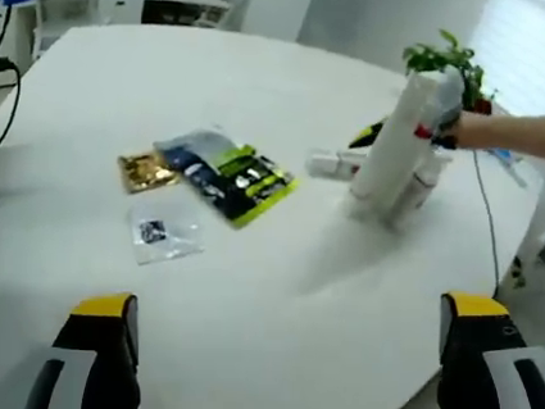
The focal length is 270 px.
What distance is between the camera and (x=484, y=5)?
1.375 meters

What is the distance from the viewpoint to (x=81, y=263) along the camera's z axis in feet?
0.623

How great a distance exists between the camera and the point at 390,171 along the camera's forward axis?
0.290 m

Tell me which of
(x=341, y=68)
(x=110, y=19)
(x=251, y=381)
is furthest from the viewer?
(x=110, y=19)

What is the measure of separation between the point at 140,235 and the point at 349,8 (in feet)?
11.627

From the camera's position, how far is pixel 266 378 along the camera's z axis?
0.175m

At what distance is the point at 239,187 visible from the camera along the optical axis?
31.2 cm

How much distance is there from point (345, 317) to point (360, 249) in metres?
0.093

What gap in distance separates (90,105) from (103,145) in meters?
0.122

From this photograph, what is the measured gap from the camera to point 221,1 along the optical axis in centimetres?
208.2

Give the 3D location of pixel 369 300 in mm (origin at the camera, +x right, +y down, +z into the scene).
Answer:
(95, 98, 249)

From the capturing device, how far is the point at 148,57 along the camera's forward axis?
0.544 meters

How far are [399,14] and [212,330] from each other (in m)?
3.168

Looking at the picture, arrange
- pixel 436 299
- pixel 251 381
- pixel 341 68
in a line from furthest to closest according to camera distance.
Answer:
pixel 341 68 → pixel 436 299 → pixel 251 381

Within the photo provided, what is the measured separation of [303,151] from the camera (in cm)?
41.3

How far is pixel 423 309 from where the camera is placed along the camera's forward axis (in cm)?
25.2

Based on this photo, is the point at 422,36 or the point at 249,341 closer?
the point at 249,341

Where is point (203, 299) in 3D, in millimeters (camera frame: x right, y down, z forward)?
(-57, 78, 210)

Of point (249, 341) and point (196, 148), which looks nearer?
point (249, 341)

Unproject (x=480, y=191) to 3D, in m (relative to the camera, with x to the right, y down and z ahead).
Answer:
(0.514, -0.017, 0.534)

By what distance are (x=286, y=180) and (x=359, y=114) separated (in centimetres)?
38.3

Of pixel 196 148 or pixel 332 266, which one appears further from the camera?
pixel 196 148

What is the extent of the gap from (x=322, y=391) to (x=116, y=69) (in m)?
0.628
